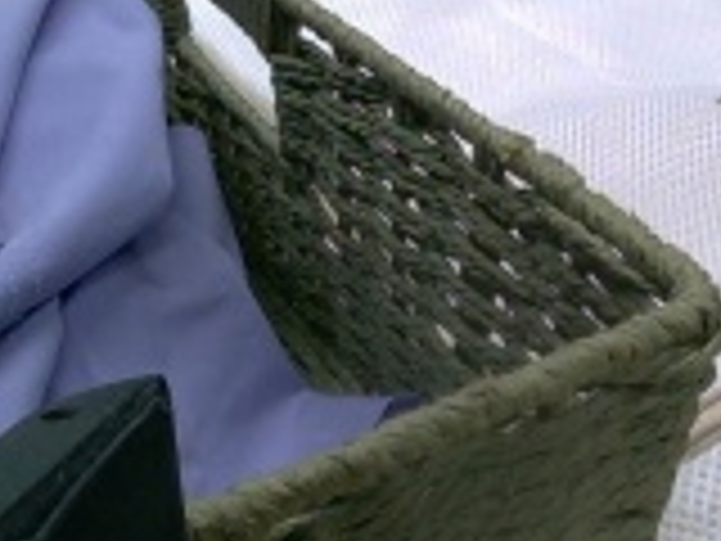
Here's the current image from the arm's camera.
So how far away from us is point x=173, y=466 in this picture, in cm?

9.4

Which one is more distant from the lens: point x=664, y=200 or point x=322, y=317?

point x=664, y=200

What is the distance between the camera and point x=565, y=196, in cm?

17.6

distance camera point x=642, y=385
I need it in cm.

15.0

Tell me how far into the scene point x=529, y=525 sits, measured from the camera. I need it in cm.

15.7

